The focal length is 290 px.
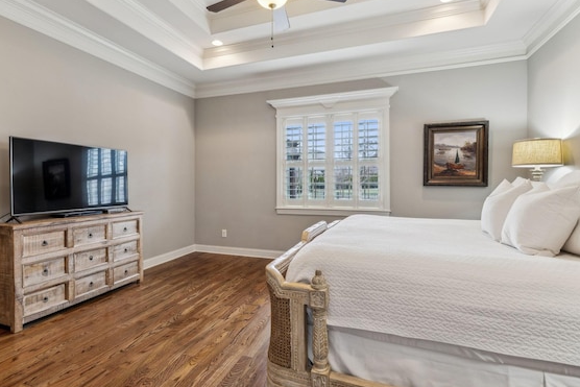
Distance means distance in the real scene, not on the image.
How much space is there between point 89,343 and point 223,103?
3691 mm

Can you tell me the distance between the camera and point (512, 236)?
158 cm

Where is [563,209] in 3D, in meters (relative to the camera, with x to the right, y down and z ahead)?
(1.34, 0.07, 1.47)

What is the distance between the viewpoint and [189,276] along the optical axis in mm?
3625

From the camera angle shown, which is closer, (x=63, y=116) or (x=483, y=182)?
(x=63, y=116)

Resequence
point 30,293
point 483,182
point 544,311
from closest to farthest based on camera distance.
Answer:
point 544,311 < point 30,293 < point 483,182

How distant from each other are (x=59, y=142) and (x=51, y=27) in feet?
3.76

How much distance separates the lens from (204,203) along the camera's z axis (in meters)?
4.89

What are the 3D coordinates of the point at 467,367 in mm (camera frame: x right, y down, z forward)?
(758, 743, 1292)

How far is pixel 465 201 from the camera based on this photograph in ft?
12.2

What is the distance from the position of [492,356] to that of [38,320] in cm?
324

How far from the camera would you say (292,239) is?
444 cm

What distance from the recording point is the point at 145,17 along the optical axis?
3.08 meters

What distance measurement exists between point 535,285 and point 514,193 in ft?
3.27

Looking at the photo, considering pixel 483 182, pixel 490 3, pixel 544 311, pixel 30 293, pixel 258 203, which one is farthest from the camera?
pixel 258 203

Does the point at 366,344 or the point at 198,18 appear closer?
the point at 366,344

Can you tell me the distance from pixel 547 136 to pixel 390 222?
2.09 meters

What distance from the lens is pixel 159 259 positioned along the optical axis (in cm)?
416

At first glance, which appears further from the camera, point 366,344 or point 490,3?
point 490,3

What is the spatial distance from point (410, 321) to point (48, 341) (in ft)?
8.31

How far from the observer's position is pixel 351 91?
4.07 meters

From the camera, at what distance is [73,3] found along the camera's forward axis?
8.25ft

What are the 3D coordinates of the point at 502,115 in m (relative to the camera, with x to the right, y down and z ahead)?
(2.57, -0.95, 3.57)
